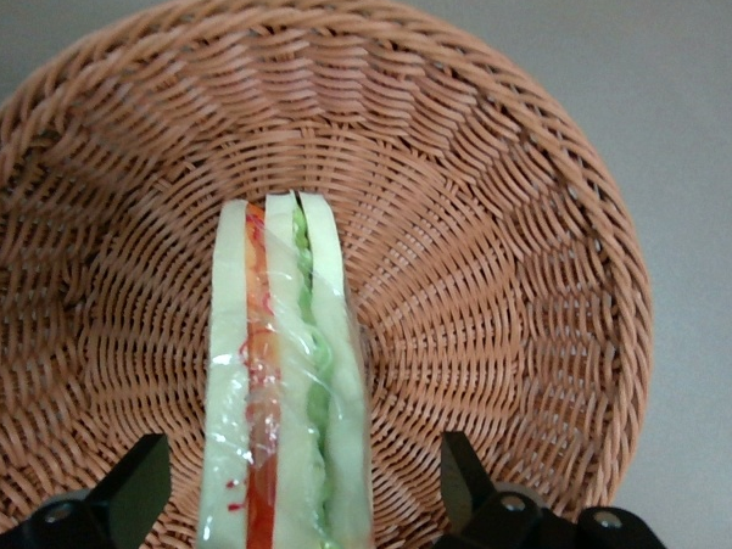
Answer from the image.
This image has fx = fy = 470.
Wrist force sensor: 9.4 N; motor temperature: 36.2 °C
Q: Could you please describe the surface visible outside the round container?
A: It is a plain grey surface.
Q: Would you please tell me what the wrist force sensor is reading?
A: 9.4 N
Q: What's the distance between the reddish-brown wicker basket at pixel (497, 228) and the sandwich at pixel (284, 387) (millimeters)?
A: ~130 mm
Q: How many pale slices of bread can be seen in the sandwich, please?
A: There are three pale slices of bread.
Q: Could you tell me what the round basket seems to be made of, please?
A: Woven wicker
